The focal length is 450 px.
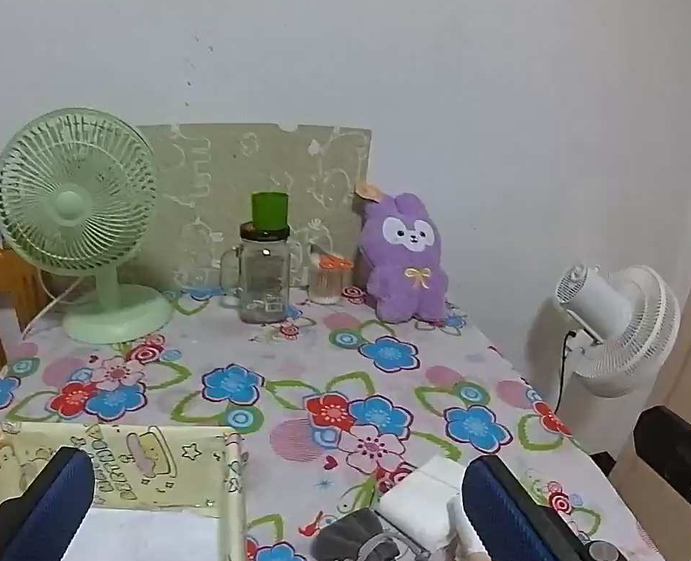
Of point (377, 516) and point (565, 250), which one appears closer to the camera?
point (377, 516)

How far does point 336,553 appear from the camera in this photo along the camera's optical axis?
0.276 m

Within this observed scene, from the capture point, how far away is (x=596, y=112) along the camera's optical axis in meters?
0.811

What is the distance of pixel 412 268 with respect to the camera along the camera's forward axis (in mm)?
689

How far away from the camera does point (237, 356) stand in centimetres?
55.4

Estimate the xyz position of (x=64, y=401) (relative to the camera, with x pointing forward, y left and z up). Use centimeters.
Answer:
(42.1, 31.7, -13.4)

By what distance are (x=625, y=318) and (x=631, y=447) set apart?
776 millimetres

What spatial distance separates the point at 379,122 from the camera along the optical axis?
0.722 metres

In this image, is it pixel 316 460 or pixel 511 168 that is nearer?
pixel 316 460

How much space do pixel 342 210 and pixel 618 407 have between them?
113.9 centimetres

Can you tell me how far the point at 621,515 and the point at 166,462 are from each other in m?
0.436

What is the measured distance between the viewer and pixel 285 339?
23.91 inches

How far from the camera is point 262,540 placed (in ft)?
0.999

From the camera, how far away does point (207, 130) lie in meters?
0.656

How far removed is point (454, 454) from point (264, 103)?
569 millimetres

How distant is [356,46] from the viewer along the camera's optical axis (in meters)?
0.662

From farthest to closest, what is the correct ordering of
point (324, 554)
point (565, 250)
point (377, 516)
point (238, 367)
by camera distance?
point (565, 250), point (238, 367), point (377, 516), point (324, 554)

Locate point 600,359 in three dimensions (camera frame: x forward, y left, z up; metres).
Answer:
(0.787, -0.521, -0.143)

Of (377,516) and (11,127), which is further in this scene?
(11,127)

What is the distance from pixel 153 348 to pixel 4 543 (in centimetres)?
53.6

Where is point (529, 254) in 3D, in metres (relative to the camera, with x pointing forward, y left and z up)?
(0.896, -0.394, 0.061)

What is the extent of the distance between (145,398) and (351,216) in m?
0.466

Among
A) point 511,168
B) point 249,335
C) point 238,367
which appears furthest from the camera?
point 511,168
